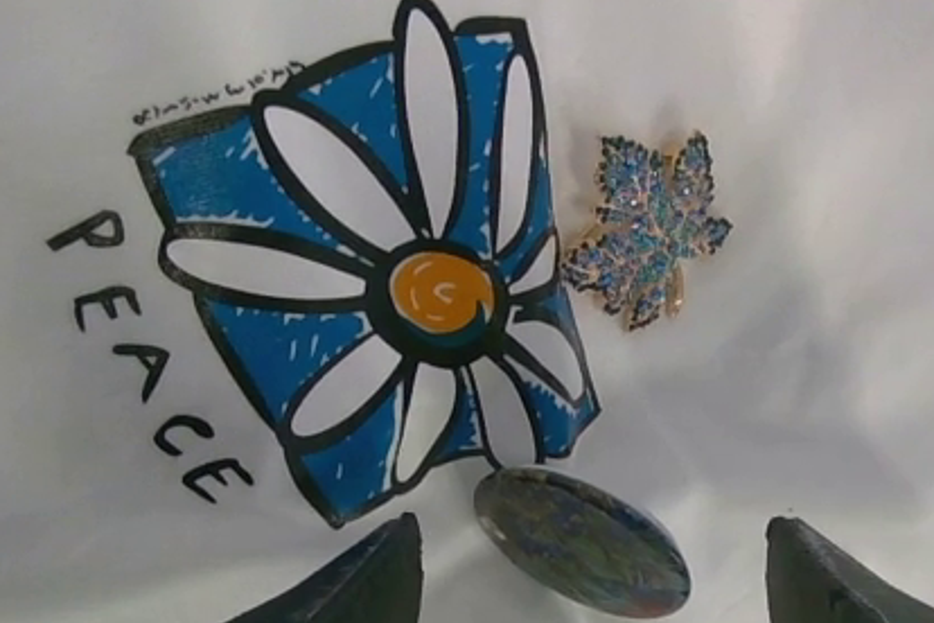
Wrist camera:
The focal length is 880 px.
What lateral offset do the fingertips have to make up to be aligned with the glittery maple-leaf pin? Tell me briefly.
=> Should be 0.013m right.
Say which of the garment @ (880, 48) and the dark disc is closer to the gripper's fingertips. Tell me briefly.
=> The closer one is the dark disc.
How much approach distance remains between the fingertips and the glittery maple-leaf pin? Tell me briefly.
=> Estimated 0.060m.
